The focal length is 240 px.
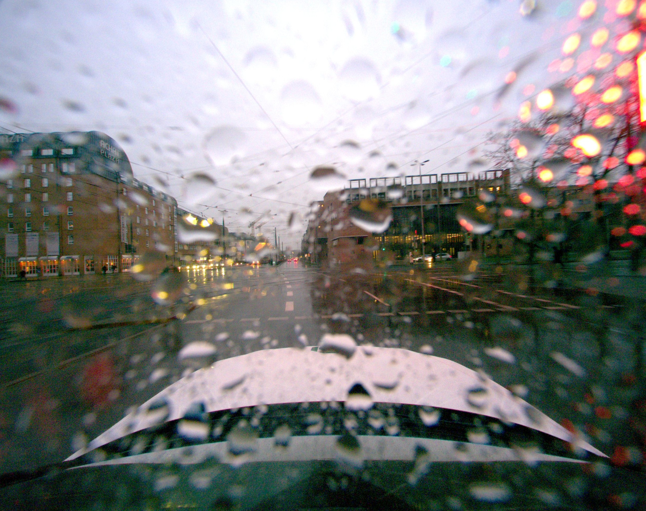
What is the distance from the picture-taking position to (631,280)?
11.2 metres

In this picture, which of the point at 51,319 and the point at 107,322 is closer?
the point at 107,322

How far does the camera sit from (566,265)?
18.4m

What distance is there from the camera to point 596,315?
18.9 feet

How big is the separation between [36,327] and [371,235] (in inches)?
2183

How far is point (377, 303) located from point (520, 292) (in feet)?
19.8

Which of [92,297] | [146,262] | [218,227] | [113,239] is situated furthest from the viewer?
[146,262]

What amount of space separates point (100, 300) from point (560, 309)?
1792 cm

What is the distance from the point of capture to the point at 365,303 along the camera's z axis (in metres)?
7.87

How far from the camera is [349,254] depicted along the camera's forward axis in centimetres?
5901

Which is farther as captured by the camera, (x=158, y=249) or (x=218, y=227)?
(x=158, y=249)

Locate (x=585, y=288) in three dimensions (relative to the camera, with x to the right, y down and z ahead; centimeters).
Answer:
(1091, 143, 1025)

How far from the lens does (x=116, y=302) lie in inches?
415

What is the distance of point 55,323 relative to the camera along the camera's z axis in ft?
22.7

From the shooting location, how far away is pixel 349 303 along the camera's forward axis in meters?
7.92

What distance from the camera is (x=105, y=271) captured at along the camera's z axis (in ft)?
159

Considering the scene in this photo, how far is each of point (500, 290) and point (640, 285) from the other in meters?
5.44

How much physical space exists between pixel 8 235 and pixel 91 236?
1078 centimetres

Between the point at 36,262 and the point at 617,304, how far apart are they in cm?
7561

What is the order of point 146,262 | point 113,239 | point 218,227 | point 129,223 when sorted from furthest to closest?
1. point 146,262
2. point 129,223
3. point 113,239
4. point 218,227

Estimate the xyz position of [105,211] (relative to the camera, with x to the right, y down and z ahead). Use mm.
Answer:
(-44684, -8457, 48638)

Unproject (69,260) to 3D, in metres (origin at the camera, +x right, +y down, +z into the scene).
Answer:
(-49.66, 1.27, 46.57)

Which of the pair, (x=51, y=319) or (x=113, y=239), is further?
(x=113, y=239)
